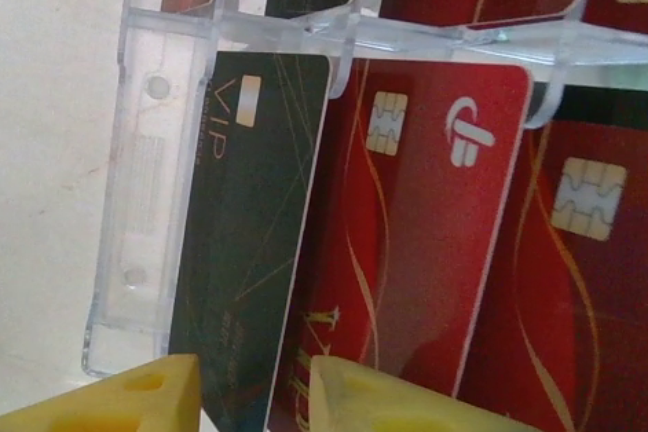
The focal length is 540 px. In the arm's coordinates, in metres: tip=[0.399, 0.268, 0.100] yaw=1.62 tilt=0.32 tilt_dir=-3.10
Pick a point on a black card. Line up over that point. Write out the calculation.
Black card: pixel (251, 256)
Going straight down, the gripper lands at: (255, 347)
Error right in the image ≈ 0.000 m
Error up in the image ≈ 0.016 m
Image right, in the arm's axes = (cos(yaw), sin(yaw)) = (cos(1.62), sin(1.62)) = (-0.049, 0.999)
Image up, in the arm's axes = (-sin(yaw), cos(yaw)) = (-0.999, -0.049)
Move = error right × image right + error up × image up = 0.000 × (-0.049, 0.999) + 0.016 × (-0.999, -0.049) = (-0.016, -0.001) m
Target = tip + move = (0.399, 0.268) + (-0.016, -0.001) = (0.383, 0.267) m
Distance to move = √((-0.016)² + (-0.001)²) = 0.016 m
Already lined up (within 0.02 m)? 0.016 < 0.02, so yes
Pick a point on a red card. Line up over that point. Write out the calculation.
Red card: pixel (429, 256)
Going straight down, the gripper lands at: (255, 347)
Error right in the image ≈ 0.028 m
Error up in the image ≈ 0.024 m
Image right, in the arm's axes = (cos(yaw), sin(yaw)) = (cos(1.62), sin(1.62)) = (-0.049, 0.999)
Image up, in the arm's axes = (-sin(yaw), cos(yaw)) = (-0.999, -0.049)
Move = error right × image right + error up × image up = 0.028 × (-0.049, 0.999) + 0.024 × (-0.999, -0.049) = (-0.025, 0.027) m
Target = tip + move = (0.399, 0.268) + (-0.025, 0.027) = (0.374, 0.295) m
Distance to move = √((-0.025)² + 0.027²) = 0.037 m
Already lined up (within 0.02 m)? 0.037 ≥ 0.02, so no
